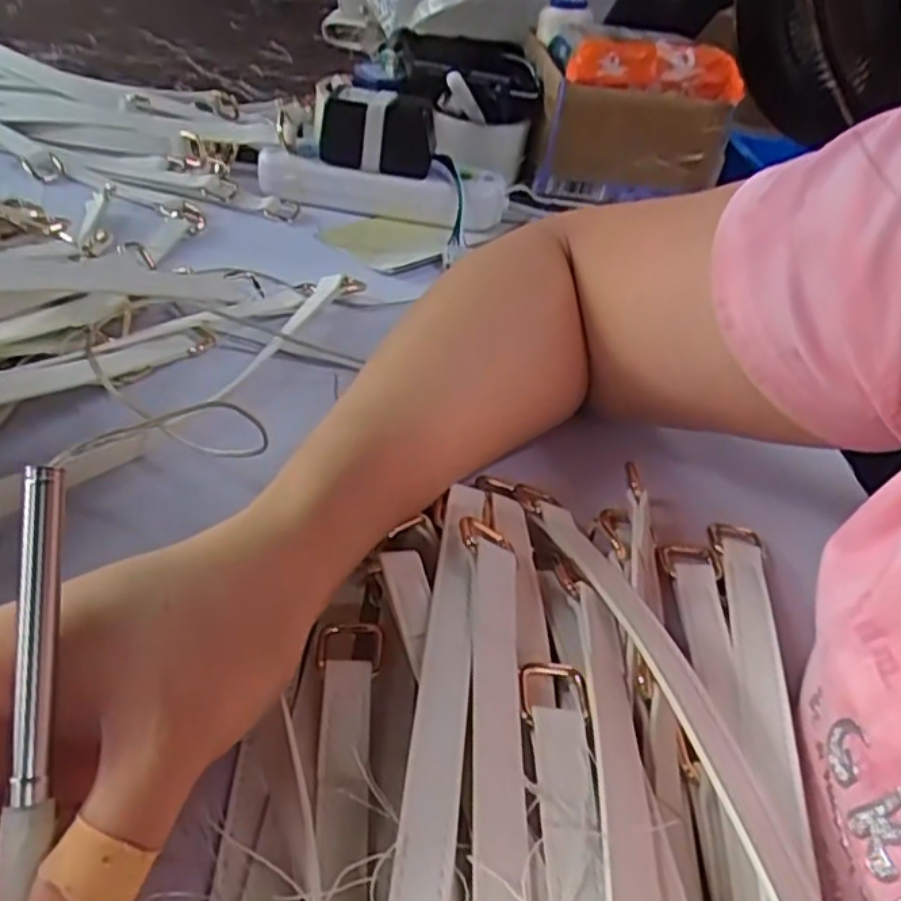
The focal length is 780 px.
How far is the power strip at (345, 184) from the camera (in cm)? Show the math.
Opposite edges: (256, 170), (458, 207)
Real size ~ 14.4 cm
Size in the image = sqrt((458 - 256)**2 + (207 - 170)**2) = 205 px
Depth = focal length * real size / size in the image = 780 * 14.4 / 205 = 54.8 cm
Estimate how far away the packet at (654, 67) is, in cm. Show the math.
Opposite edges: (570, 56), (742, 79)
Real size ~ 12.9 cm
Size in the image = sqrt((742 - 570)**2 + (79 - 56)**2) = 174 px
Depth = focal length * real size / size in the image = 780 * 12.9 / 174 = 57.8 cm
